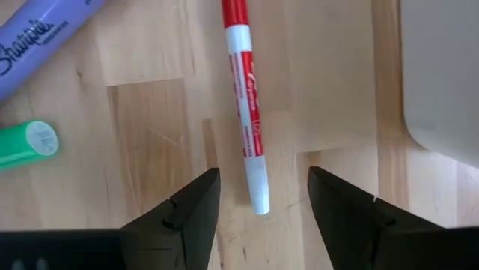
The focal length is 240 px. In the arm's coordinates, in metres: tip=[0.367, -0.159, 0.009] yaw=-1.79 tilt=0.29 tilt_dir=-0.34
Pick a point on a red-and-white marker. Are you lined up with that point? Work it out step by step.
Red-and-white marker: pixel (245, 97)
Where the gripper would land: (264, 171)
Gap right in the image ≈ -0.010 m
Gap up in the image ≈ 0.036 m
Image right, in the arm's axes = (cos(yaw), sin(yaw)) = (cos(-1.79), sin(-1.79)) = (-0.217, -0.976)
Image up, in the arm's axes = (-sin(yaw), cos(yaw)) = (0.976, -0.217)
Move = gap right × image right + gap up × image up = -0.010 × (-0.217, -0.976) + 0.036 × (0.976, -0.217) = (0.037, 0.002) m
Target = tip + move = (0.367, -0.159) + (0.037, 0.002) = (0.404, -0.157) m
Length of the move = √(0.037² + 0.002²) = 0.037 m
Lined up (within 0.02 m)? 0.037 ≥ 0.02, so no
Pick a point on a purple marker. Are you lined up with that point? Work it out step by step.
Purple marker: pixel (41, 34)
Where the gripper would land: (264, 171)
Gap right in the image ≈ -0.095 m
Gap up in the image ≈ 0.061 m
Image right, in the arm's axes = (cos(yaw), sin(yaw)) = (cos(-1.79), sin(-1.79)) = (-0.217, -0.976)
Image up, in the arm's axes = (-sin(yaw), cos(yaw)) = (0.976, -0.217)
Move = gap right × image right + gap up × image up = -0.095 × (-0.217, -0.976) + 0.061 × (0.976, -0.217) = (0.080, 0.079) m
Target = tip + move = (0.367, -0.159) + (0.080, 0.079) = (0.447, -0.080) m
Length of the move = √(0.080² + 0.079²) = 0.112 m
Lined up (within 0.02 m)? 0.112 ≥ 0.02, so no
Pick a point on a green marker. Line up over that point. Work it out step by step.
Green marker: pixel (27, 144)
Where the gripper would land: (264, 171)
Gap right in the image ≈ -0.105 m
Gap up in the image ≈ 0.016 m
Image right, in the arm's axes = (cos(yaw), sin(yaw)) = (cos(-1.79), sin(-1.79)) = (-0.217, -0.976)
Image up, in the arm's axes = (-sin(yaw), cos(yaw)) = (0.976, -0.217)
Move = gap right × image right + gap up × image up = -0.105 × (-0.217, -0.976) + 0.016 × (0.976, -0.217) = (0.038, 0.099) m
Target = tip + move = (0.367, -0.159) + (0.038, 0.099) = (0.405, -0.060) m
Length of the move = √(0.038² + 0.099²) = 0.106 m
Lined up to begin with (within 0.02 m)? 0.106 ≥ 0.02, so no
